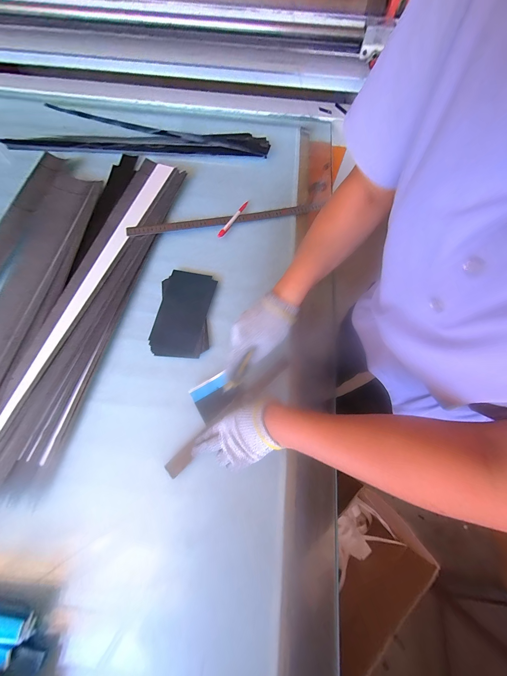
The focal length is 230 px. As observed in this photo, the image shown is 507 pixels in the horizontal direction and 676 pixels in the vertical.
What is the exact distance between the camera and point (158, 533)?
0.389 m

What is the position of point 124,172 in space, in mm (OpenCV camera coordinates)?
(-363, -467, 649)

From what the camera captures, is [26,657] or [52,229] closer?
[26,657]

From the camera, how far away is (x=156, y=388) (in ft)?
1.530

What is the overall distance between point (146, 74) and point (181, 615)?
133.8cm

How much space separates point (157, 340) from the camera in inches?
18.96

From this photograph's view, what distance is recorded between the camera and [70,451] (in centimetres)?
42.3

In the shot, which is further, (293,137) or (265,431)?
(293,137)

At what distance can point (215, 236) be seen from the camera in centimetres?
57.3

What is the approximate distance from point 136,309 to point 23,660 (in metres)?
0.556

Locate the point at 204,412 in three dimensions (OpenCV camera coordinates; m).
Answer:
(-0.092, 0.140, 0.431)

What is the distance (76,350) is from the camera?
0.468 metres

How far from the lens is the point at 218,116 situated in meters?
0.754

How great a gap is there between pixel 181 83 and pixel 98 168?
0.405 metres

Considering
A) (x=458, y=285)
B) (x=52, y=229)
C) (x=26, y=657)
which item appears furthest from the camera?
(x=52, y=229)

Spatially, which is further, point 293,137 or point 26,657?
point 293,137

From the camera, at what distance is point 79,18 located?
62.1 cm

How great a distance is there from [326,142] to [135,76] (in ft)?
2.146

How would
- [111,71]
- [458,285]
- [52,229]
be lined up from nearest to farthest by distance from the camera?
1. [458,285]
2. [52,229]
3. [111,71]

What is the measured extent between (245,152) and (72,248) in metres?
0.548

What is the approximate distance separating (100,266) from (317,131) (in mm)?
806

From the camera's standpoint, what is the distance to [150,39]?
632 millimetres

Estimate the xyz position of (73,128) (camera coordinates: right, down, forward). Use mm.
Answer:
(-563, -656, 722)
